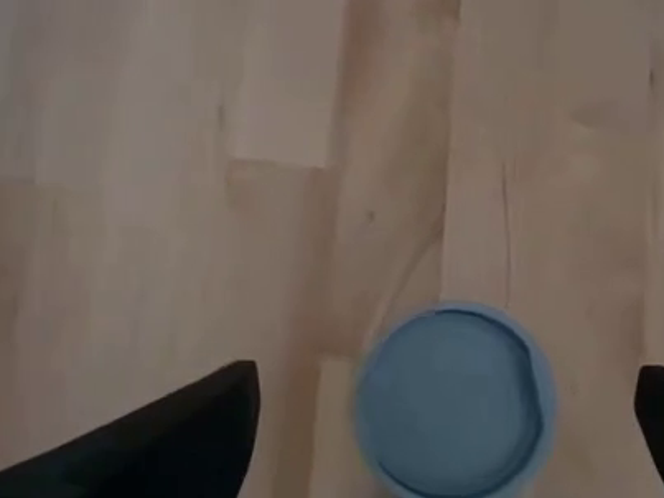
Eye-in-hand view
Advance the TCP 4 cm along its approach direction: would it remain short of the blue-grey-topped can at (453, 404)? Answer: yes
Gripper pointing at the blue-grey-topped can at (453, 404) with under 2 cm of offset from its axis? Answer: no
